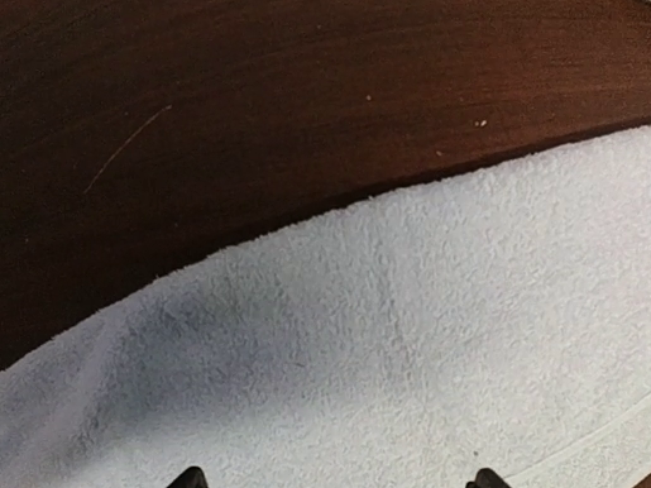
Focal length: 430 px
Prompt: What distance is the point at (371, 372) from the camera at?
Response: 164 mm

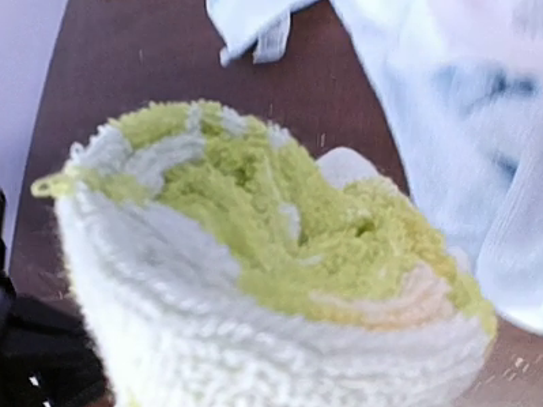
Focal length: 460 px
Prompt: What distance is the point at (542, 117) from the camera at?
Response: 183 mm

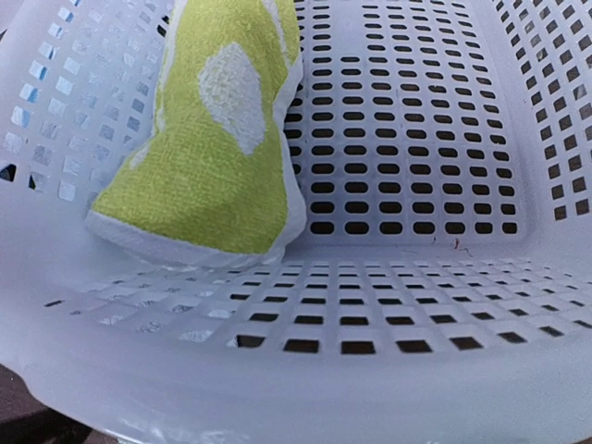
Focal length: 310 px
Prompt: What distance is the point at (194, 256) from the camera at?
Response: 96 mm

